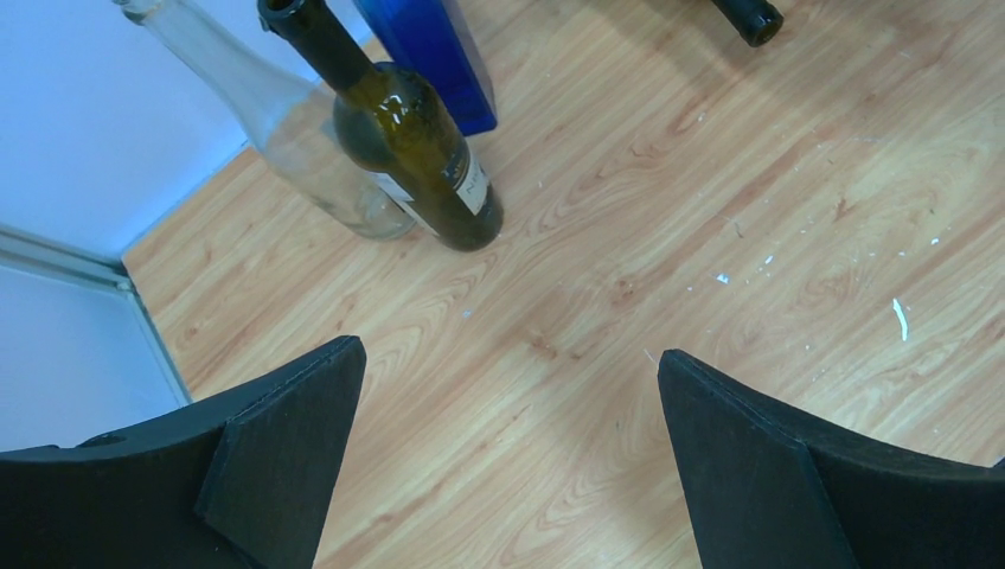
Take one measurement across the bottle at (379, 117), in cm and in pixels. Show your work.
Real size ≈ 6.7 cm
Opposite edges: (342, 142), (429, 85)
Size in the image = √((429 - 342)² + (142 - 85)²) = 104 px
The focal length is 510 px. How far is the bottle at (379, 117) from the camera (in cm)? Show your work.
Depth = focal length · real size / size in the image = 510 · 6.7 / 104 = 32.9 cm
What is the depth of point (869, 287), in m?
0.414
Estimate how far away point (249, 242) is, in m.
0.574
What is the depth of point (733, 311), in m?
0.435
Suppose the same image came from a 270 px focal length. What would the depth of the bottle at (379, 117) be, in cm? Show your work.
Depth = focal length · real size / size in the image = 270 · 6.7 / 104 = 17.4 cm
